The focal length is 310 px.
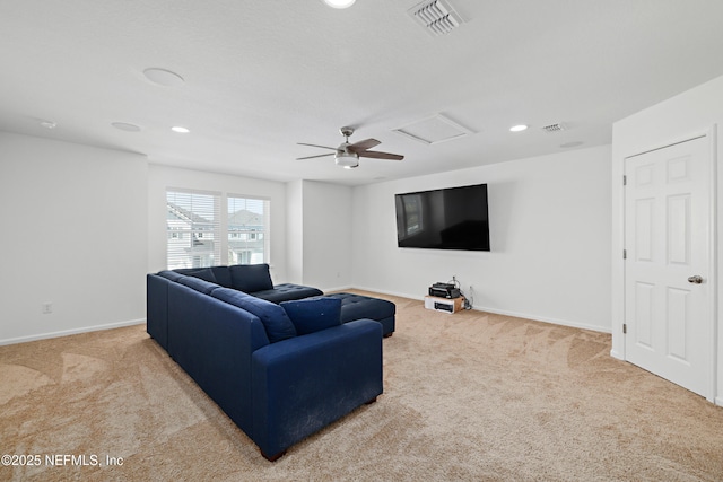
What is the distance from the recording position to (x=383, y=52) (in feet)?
6.73

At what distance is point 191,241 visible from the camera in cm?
564

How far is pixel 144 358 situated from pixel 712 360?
5.15 m

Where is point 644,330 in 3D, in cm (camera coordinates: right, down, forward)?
(278, 88, 306)

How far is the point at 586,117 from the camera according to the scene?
3.20 m

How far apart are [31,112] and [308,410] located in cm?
390

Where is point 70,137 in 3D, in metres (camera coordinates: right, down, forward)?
(-3.58, -1.28, 3.84)

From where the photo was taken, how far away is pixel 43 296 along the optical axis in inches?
155

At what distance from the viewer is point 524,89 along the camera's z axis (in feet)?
8.53

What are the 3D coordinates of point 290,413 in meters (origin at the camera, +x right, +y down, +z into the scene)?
(-0.42, 1.03, 1.87)

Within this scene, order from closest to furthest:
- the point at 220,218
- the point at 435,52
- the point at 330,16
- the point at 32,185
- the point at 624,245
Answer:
the point at 330,16, the point at 435,52, the point at 624,245, the point at 32,185, the point at 220,218

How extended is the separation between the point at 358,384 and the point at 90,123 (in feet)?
12.7

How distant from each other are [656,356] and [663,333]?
0.24 m

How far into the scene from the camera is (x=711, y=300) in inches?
97.7

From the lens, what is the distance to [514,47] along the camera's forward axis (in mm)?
2008

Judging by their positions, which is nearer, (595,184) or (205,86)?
(205,86)

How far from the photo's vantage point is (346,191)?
7.59 metres

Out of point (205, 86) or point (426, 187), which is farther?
point (426, 187)

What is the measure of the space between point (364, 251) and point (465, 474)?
5891mm

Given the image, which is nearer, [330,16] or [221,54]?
[330,16]

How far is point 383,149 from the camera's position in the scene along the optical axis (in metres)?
4.30

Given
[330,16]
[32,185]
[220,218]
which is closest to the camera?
[330,16]

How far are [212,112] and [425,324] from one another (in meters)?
3.79
